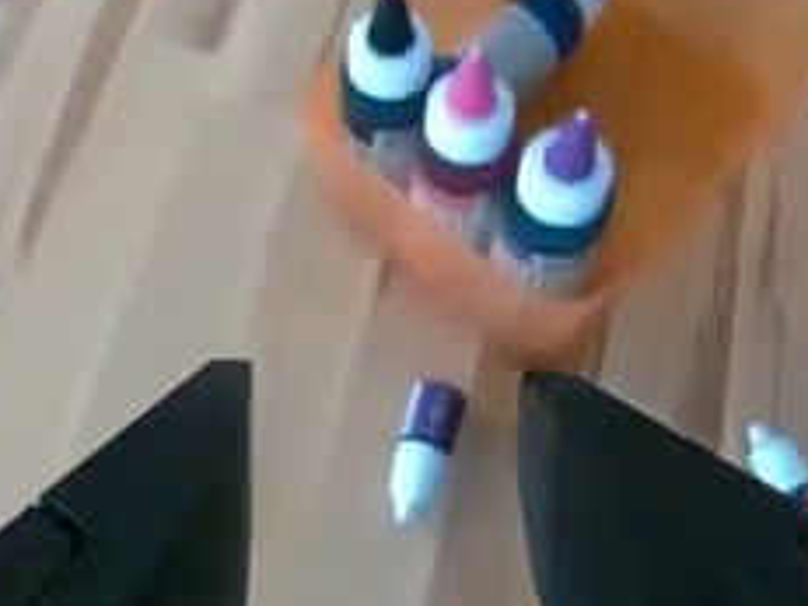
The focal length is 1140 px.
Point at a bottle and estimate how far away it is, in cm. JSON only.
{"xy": [554, 215], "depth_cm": 34.1}
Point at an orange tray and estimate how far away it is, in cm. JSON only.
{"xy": [732, 19], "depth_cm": 49.1}
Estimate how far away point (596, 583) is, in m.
0.087
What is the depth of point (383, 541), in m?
0.386
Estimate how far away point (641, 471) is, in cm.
8.3
